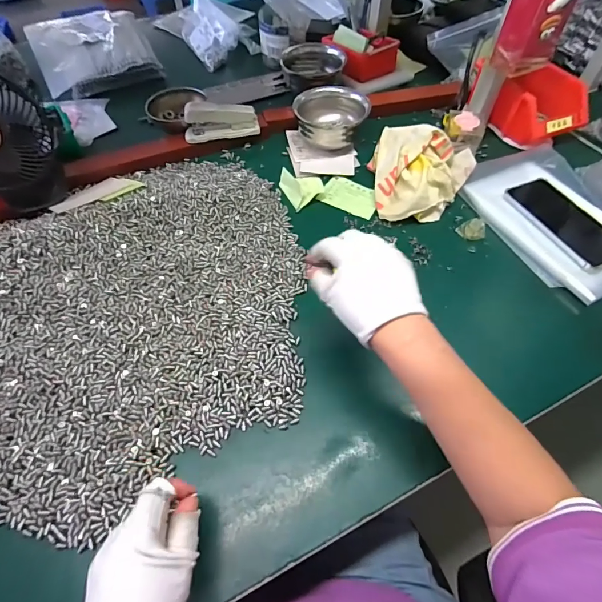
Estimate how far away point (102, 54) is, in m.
0.801
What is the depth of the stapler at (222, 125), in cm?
63.1
